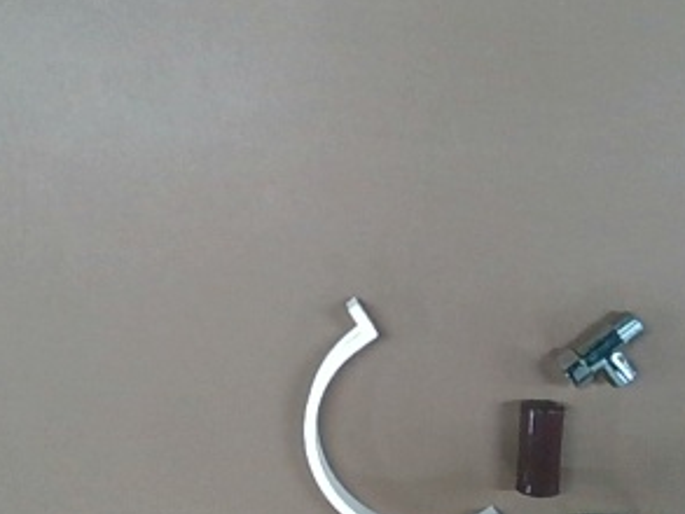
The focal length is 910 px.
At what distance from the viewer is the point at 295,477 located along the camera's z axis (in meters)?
0.631

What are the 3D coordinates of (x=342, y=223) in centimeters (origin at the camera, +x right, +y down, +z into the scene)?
(0.0, -2.2, 61.6)

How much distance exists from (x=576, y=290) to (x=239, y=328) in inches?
9.05

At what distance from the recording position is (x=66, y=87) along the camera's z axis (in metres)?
0.616

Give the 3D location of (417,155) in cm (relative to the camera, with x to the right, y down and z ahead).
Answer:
(4.9, -6.6, 61.1)

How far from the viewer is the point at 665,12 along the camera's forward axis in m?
0.598

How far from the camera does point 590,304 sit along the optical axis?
24.19 inches

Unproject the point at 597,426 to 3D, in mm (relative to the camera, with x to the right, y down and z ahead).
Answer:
(175, 117, 620)

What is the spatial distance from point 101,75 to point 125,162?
2.33 inches

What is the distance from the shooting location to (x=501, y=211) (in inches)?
24.09

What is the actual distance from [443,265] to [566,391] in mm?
122

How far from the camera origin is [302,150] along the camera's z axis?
61.4 centimetres

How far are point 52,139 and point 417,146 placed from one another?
247 mm

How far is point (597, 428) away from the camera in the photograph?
0.621m

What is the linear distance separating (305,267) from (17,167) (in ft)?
0.686

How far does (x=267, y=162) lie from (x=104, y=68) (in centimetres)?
12.6

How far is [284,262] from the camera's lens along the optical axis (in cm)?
62.0

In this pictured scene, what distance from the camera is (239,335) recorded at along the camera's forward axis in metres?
0.625
